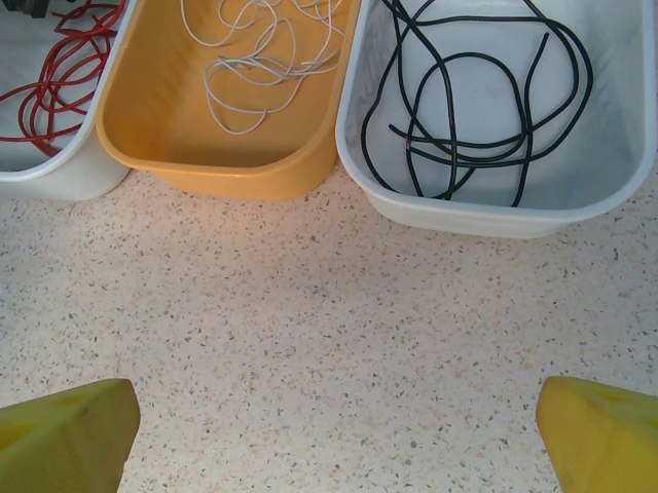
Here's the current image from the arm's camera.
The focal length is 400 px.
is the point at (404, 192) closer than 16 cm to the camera No.
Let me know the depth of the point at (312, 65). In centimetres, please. 31.8 cm.
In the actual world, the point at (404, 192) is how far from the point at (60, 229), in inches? 10.7 in.
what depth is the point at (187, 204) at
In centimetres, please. 30.8 cm.
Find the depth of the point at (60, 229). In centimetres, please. 32.1 cm.
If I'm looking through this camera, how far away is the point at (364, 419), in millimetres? 240 mm.
